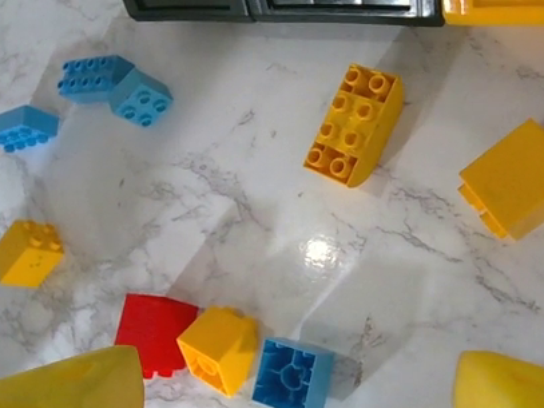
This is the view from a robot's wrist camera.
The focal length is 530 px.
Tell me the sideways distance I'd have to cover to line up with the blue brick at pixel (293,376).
0.3 cm to the left, more or less.
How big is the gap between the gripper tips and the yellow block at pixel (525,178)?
Roughly 15.8 cm.
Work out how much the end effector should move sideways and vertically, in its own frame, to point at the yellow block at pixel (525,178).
Move 9.3 cm to the right and 2.0 cm down.
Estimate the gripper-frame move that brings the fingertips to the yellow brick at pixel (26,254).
Using the gripper's own axes, the move from the fingertips to the yellow brick at pixel (26,254) is 20.0 cm to the left, 14.2 cm down and 25.1 cm forward.
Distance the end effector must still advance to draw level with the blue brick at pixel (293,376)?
13.1 cm ahead.
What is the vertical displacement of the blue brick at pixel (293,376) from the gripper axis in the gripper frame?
Jog 13.4 cm down.
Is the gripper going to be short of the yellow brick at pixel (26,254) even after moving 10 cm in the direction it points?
Yes.
